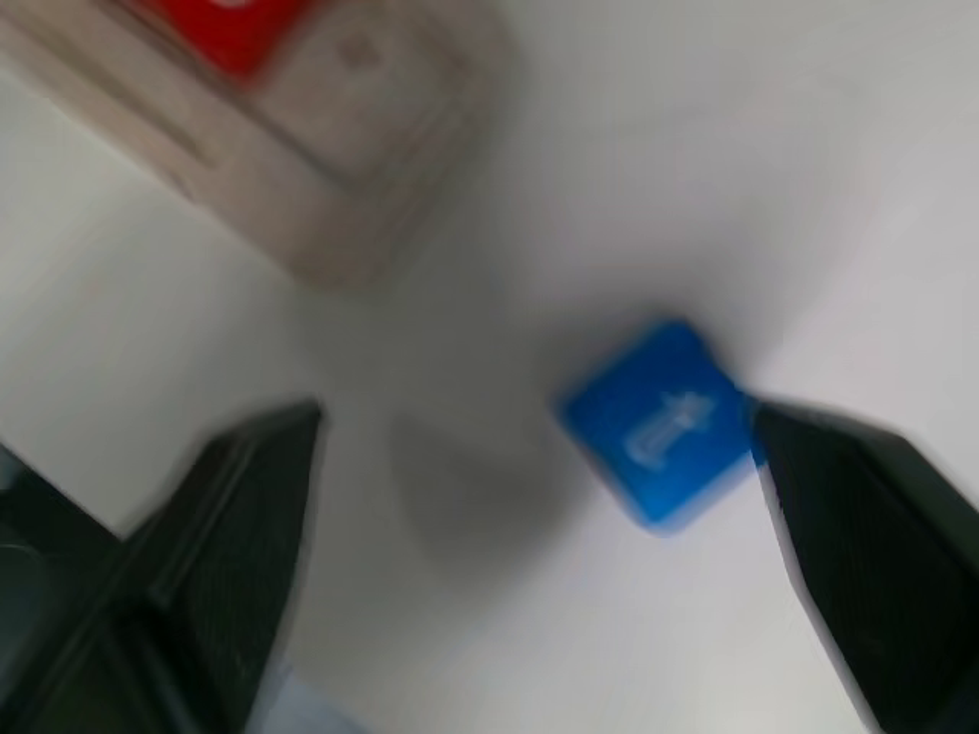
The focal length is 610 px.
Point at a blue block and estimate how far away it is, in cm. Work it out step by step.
Pixel: (661, 419)
Edges: (615, 360), (712, 484)
Apparent size = sqrt((712 - 615)**2 + (484 - 360)**2) = 157 px
True size ~ 2.9 cm
Distance from the camera = focal length * true size / apparent size = 610 * 2.9 / 157 = 11.3 cm
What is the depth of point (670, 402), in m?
0.113
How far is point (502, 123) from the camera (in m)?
0.124
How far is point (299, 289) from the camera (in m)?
0.122
